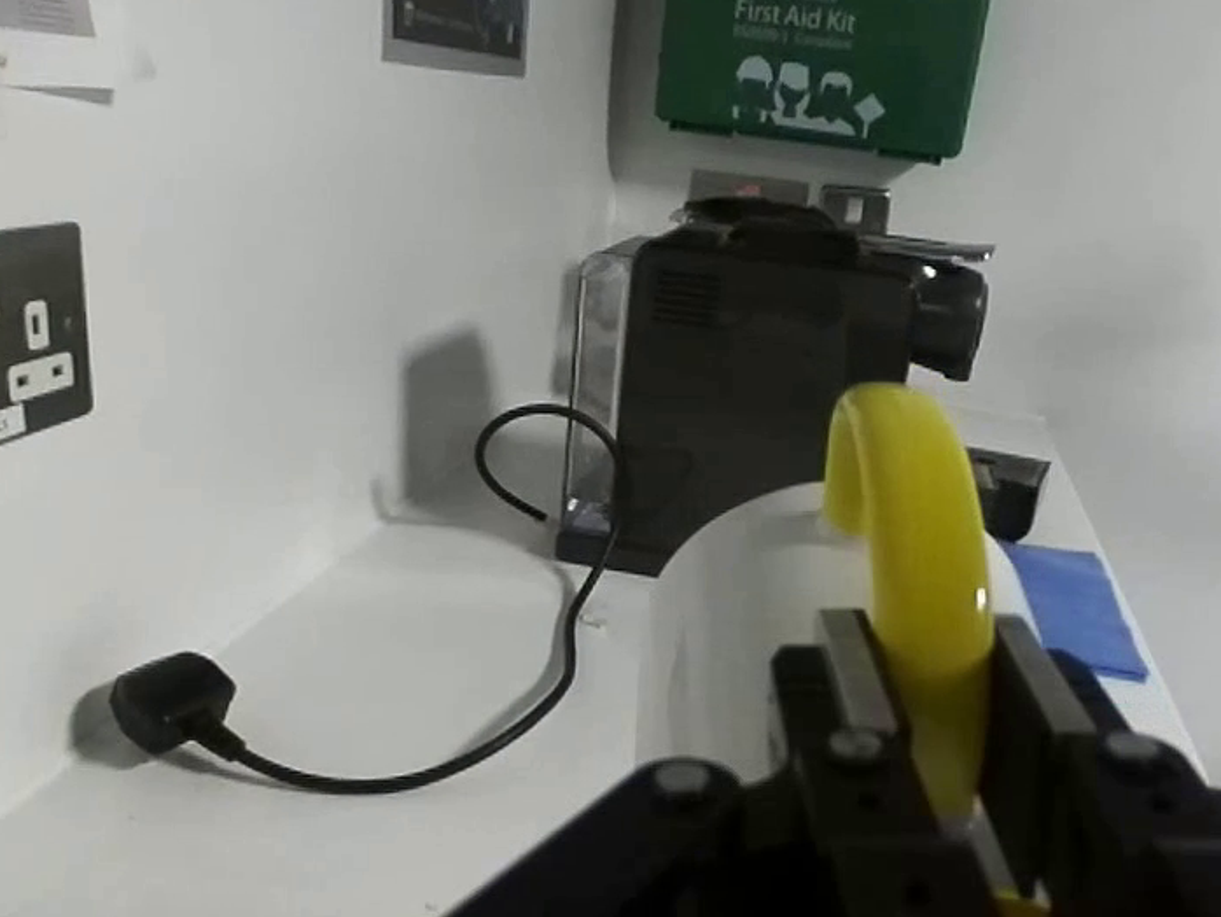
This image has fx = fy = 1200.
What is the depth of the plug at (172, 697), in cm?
58.6
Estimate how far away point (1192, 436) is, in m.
1.438
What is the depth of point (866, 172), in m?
1.415
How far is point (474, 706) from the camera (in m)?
0.665
